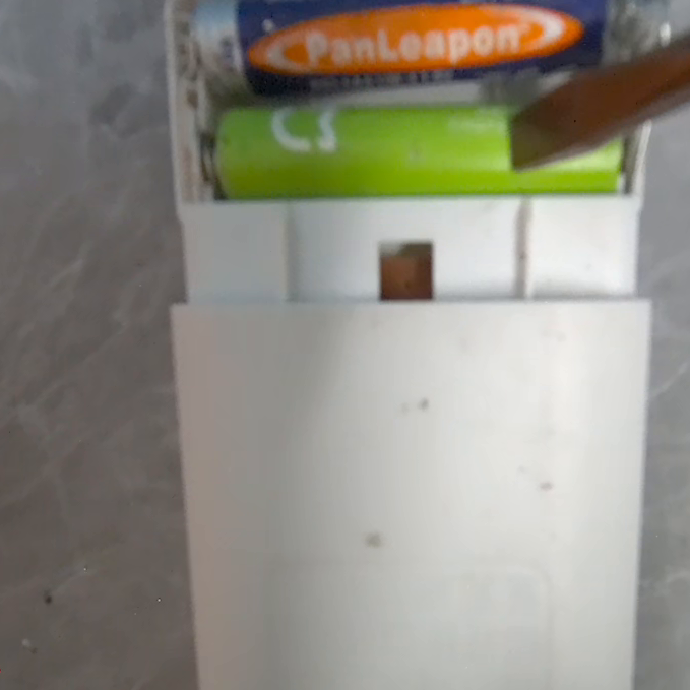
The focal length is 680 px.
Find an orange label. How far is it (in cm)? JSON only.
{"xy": [432, 34], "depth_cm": 7.0}
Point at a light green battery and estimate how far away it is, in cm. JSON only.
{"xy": [412, 148], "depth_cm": 7.2}
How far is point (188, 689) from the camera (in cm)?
11.2
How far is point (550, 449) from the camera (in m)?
0.074
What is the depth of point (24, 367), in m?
0.109
